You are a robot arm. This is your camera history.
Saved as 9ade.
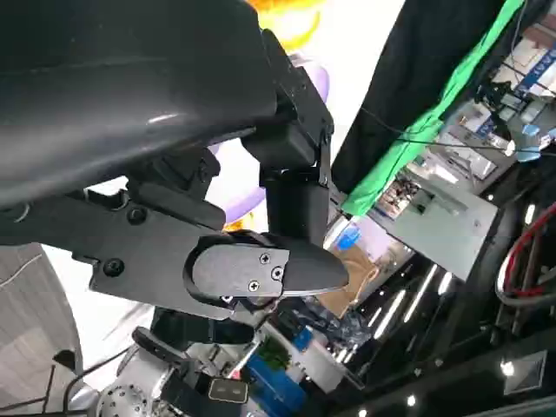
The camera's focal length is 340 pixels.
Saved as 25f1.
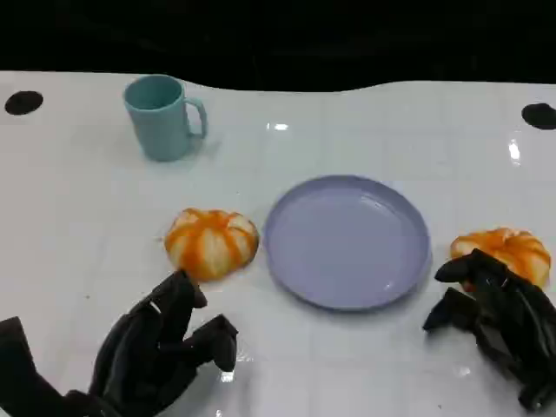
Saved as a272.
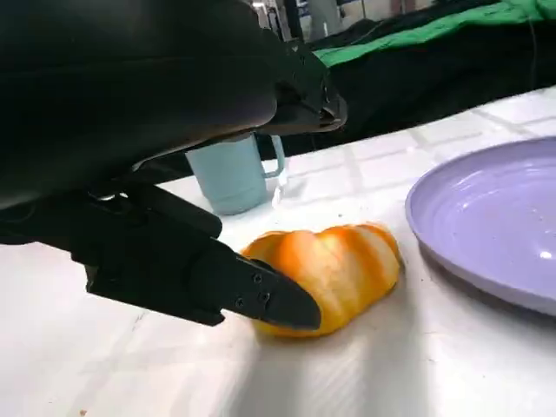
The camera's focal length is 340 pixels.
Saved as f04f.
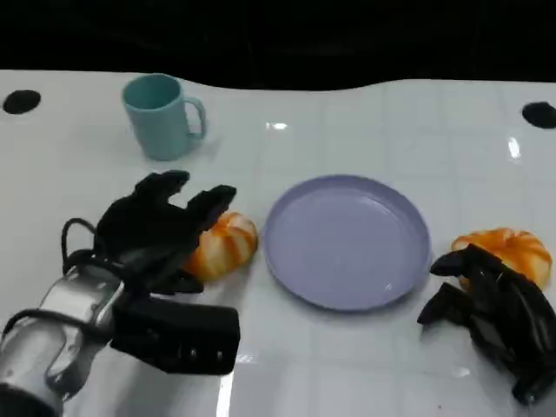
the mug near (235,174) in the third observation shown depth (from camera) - 0.36 m.
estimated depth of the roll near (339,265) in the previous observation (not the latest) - 0.18 m.
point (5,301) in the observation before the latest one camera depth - 0.35 m.
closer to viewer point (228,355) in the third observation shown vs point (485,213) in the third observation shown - Point (228,355) in the third observation shown.
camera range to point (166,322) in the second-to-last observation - 0.24 m.
